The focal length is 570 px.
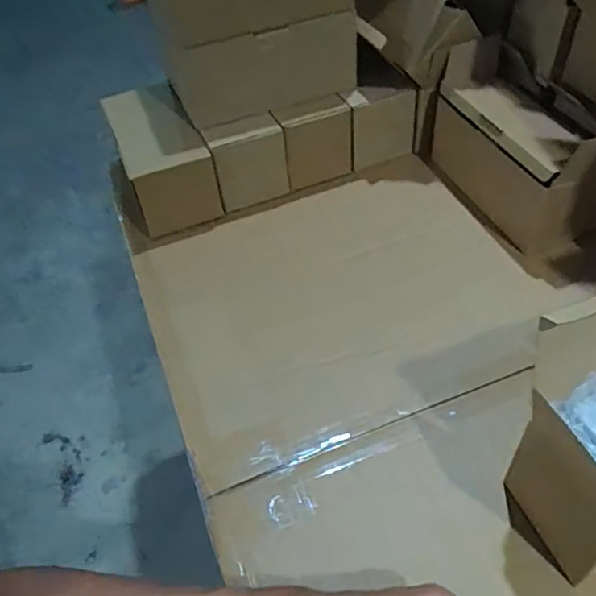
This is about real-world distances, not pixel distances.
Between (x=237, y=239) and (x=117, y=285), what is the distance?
1.084 metres

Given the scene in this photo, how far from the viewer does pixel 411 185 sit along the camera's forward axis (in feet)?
2.394

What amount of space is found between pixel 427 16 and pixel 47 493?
120.0 cm

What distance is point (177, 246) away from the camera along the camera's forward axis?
679mm

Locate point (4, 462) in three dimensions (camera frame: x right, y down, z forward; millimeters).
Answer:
(-670, 376, 1304)

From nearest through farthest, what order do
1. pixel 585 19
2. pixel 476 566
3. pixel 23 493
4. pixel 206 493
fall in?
1. pixel 476 566
2. pixel 206 493
3. pixel 585 19
4. pixel 23 493

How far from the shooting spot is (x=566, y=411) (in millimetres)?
398

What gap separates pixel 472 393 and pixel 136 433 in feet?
3.286

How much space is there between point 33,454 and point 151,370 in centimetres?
32.5

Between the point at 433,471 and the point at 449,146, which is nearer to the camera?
the point at 433,471

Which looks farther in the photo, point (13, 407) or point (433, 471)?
point (13, 407)

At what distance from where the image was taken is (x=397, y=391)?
53.1 cm

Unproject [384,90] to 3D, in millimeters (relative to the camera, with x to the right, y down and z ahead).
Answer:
(108, -260, 715)

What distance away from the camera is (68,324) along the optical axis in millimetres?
1593

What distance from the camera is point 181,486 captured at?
48.02 inches

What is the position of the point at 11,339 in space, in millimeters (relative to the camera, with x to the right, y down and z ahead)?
(-784, 114, 1563)

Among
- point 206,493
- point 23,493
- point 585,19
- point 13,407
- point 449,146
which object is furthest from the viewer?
point 13,407

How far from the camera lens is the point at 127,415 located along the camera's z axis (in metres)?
1.371

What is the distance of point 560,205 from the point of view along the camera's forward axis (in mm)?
596

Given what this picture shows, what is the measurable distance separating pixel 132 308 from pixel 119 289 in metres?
0.090

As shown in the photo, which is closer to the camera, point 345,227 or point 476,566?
point 476,566

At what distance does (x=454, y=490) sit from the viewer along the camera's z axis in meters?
0.466

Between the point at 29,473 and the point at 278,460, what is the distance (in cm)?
102.8
